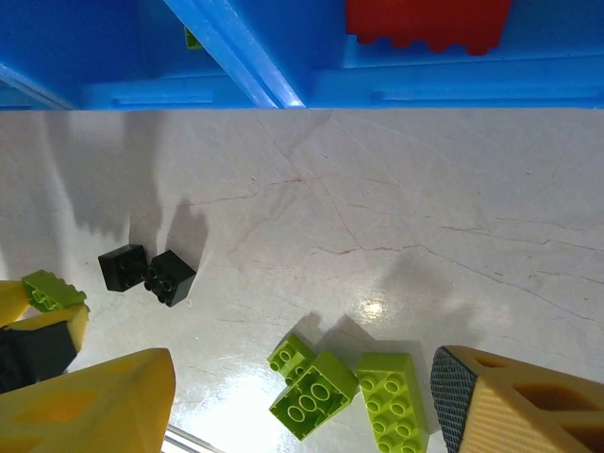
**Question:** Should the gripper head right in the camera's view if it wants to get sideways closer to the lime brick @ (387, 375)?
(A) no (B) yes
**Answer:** B

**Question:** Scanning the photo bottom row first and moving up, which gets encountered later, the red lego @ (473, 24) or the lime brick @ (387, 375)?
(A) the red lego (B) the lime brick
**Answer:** A

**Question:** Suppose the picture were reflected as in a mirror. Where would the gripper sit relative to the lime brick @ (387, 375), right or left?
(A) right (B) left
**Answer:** A

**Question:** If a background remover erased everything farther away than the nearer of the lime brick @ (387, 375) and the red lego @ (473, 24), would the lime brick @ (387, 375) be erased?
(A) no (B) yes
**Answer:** B

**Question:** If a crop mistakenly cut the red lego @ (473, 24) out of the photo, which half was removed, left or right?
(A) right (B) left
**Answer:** A

